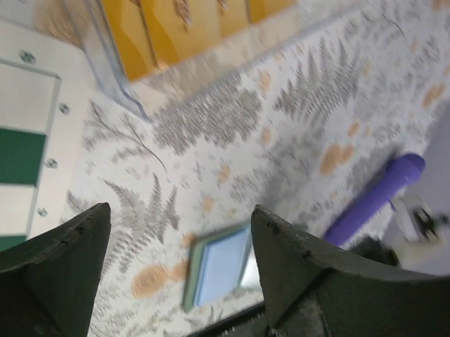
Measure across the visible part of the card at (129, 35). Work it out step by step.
True size ≈ 2.3 cm
Edges: (113, 41), (146, 31)
Size in pixels = √((146 - 113)² + (41 - 31)²) = 34 px
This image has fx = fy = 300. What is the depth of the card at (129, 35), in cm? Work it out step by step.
Depth = focal length × true size / size in pixels = 300 × 2.3 / 34 = 20.3 cm
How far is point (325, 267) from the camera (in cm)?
7.3
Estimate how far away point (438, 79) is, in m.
0.521
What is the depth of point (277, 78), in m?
0.293
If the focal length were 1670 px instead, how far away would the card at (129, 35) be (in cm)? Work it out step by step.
Depth = focal length × true size / size in pixels = 1670 × 2.3 / 34 = 113.0 cm
